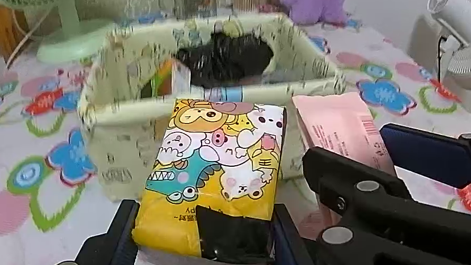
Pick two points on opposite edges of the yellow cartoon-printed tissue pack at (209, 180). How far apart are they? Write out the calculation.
Actual span ≈ 4.5 cm
Edges: (151, 173), (276, 188)
Apparent span = √((276 - 151)² + (188 - 173)²) = 126 px
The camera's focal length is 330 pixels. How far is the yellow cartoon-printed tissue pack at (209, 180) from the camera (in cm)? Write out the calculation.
Distance from the camera = focal length · actual span / apparent span = 330 · 4.5 / 126 = 11.8 cm
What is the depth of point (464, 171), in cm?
9.3
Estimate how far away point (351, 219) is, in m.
0.079
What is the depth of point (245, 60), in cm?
30.1
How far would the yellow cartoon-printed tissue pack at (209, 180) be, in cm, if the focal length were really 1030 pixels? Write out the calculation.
Distance from the camera = focal length · actual span / apparent span = 1030 · 4.5 / 126 = 36.8 cm
